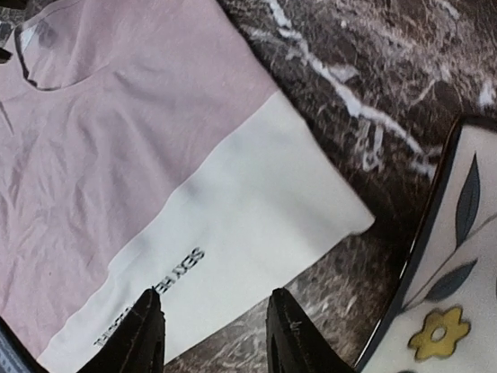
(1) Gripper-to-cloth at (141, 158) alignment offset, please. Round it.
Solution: left by 0.04 m; up by 0.01 m
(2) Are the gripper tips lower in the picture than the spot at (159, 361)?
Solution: no
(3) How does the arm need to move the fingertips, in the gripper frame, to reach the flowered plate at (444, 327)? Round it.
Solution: right by 0.11 m; down by 0.03 m; back by 0.00 m
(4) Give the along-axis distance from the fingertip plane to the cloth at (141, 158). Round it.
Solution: 0.09 m
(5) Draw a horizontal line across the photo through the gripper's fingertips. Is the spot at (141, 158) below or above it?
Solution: above
